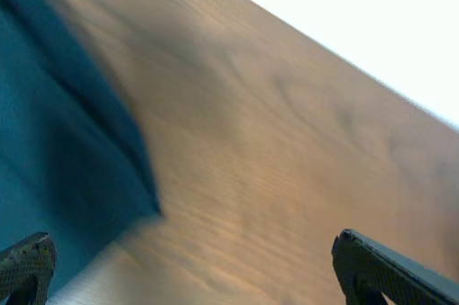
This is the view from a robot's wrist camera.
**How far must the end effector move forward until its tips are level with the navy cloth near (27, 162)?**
Estimated 13.8 centimetres.

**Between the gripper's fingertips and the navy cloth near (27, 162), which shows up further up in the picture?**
In the picture, the navy cloth near (27, 162) appears further up.

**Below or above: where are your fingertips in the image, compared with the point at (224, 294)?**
The fingertips appear above the point at (224, 294) in the image.

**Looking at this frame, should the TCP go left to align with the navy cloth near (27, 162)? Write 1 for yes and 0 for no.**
1

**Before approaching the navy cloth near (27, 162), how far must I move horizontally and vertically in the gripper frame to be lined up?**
Move 13.8 centimetres to the left and 4.7 centimetres down.

